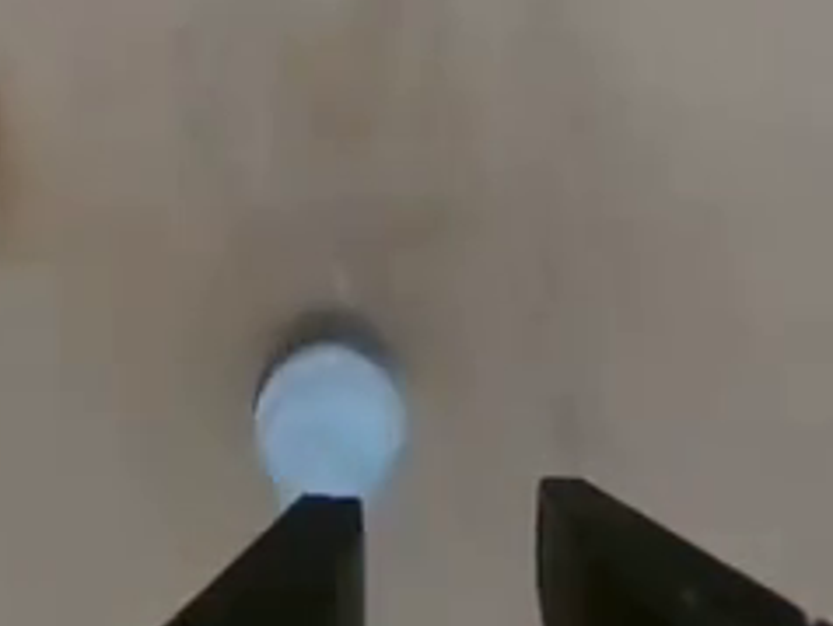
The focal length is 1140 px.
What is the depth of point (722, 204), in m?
0.158
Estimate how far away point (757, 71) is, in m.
0.155
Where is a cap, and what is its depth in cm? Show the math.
Position in the image: (334, 421)
Edge pixels: (253, 425), (403, 418)
Span in pixels = sqrt((403 - 253)^2 + (425 - 418)^2) = 150 px
Physical span: about 1.9 cm
Depth = focal length * physical span / span in pixels = 1140 * 1.9 / 150 = 14.4 cm
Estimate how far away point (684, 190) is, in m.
0.157
